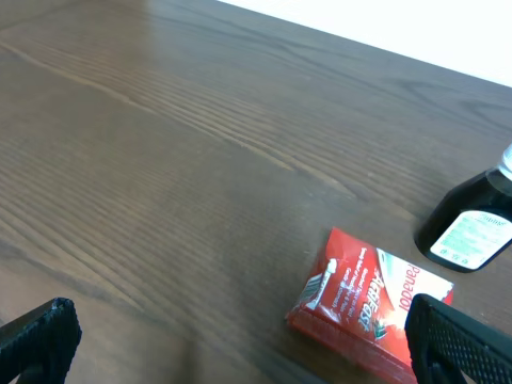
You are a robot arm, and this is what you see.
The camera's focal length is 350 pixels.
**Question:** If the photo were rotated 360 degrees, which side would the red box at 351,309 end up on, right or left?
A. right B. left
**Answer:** A

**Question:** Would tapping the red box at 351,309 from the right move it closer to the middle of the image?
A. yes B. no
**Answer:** A

